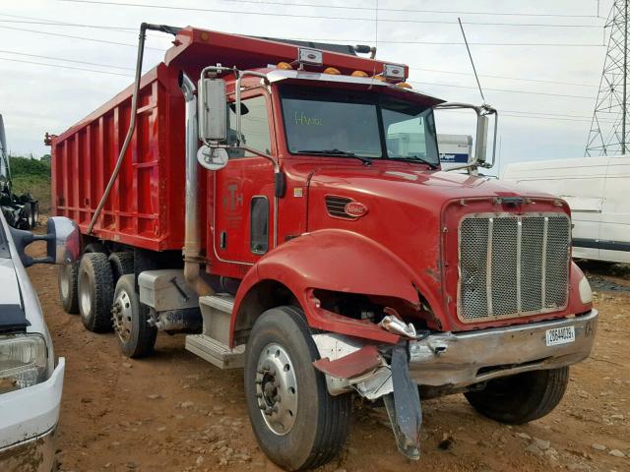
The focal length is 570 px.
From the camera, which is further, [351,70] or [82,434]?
[351,70]

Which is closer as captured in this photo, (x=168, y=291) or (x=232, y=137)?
(x=232, y=137)

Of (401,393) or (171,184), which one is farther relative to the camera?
(171,184)

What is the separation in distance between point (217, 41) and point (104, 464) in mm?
3350

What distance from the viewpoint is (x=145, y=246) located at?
18.9 feet

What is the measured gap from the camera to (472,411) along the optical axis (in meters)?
4.76

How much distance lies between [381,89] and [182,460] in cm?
307

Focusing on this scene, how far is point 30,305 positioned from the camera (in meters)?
2.62

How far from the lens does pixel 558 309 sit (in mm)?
3623

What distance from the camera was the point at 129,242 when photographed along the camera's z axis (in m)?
6.22

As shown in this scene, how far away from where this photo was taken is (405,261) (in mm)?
3291

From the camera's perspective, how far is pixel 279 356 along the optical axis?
11.8 feet

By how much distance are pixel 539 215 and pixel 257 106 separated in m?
2.21

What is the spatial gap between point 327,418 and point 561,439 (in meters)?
2.10

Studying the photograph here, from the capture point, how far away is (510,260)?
339cm

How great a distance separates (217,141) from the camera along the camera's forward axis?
3.87 metres

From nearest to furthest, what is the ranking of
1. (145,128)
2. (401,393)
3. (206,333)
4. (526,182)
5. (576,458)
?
1. (401,393)
2. (576,458)
3. (206,333)
4. (145,128)
5. (526,182)

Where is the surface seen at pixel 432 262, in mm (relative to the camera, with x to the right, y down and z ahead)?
(650, 144, 3176)

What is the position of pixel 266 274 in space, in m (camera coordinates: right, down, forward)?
(-0.32, 0.25, 3.72)

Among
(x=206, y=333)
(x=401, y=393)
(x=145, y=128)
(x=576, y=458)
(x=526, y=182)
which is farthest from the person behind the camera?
(x=526, y=182)

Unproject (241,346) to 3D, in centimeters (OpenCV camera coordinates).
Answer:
(-55, 83, 431)

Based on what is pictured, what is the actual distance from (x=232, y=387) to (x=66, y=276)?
4.25 meters

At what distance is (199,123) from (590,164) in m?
9.91
